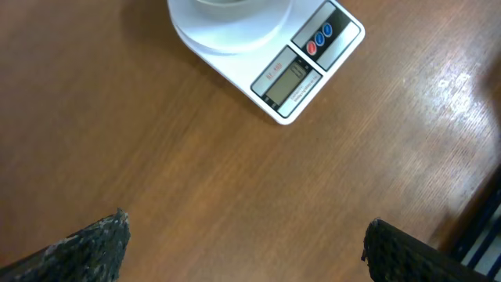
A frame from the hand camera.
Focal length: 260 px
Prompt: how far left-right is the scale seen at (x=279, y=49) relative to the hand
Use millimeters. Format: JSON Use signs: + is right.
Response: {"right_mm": 33}

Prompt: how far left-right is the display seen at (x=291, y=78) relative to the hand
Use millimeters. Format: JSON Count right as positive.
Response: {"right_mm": 47}

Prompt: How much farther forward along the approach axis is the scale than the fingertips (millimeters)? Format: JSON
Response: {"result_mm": 238}

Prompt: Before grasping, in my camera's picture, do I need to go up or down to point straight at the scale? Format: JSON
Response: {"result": "up"}

